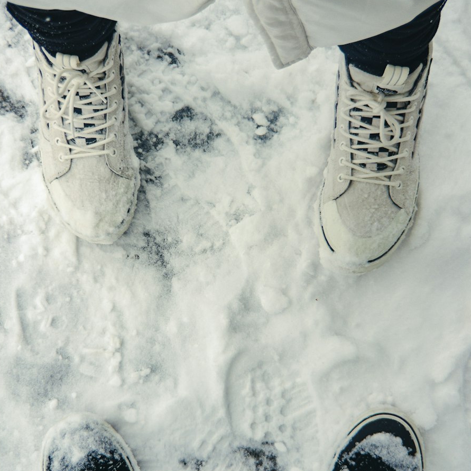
The estimated depth of the white leather boot at (87, 142) from the camera is 23 inches.
Measured from the camera, the surface at (328, 255) is 23 inches away.
The depth of the surface at (250, 287) is 24 inches.
The depth of the surface at (444, 239) is 24 inches.
The camera's distance to the surface at (112, 404) comes out to 24 inches.
